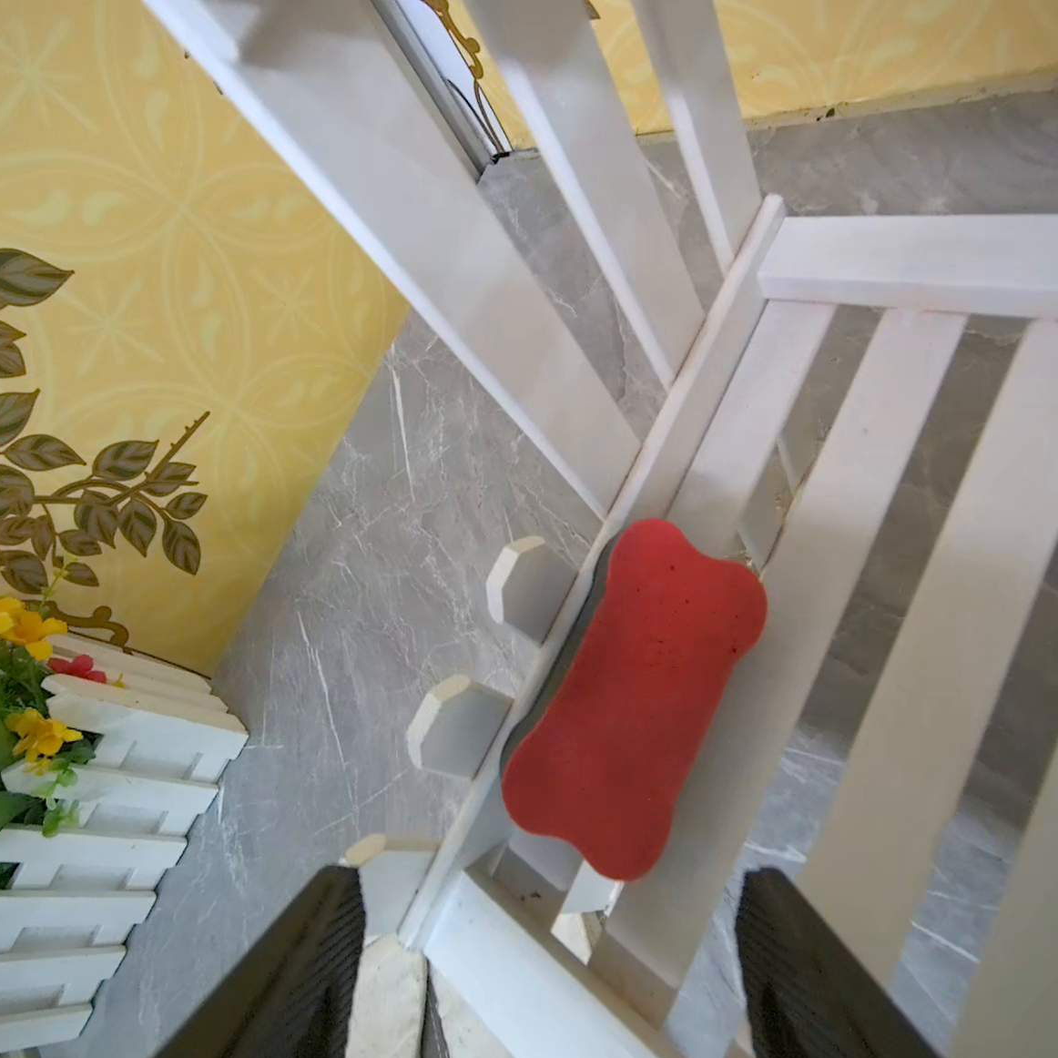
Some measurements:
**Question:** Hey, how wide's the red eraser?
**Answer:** 33 millimeters or so.

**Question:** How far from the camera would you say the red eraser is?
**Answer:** Its depth is about 134 millimeters.

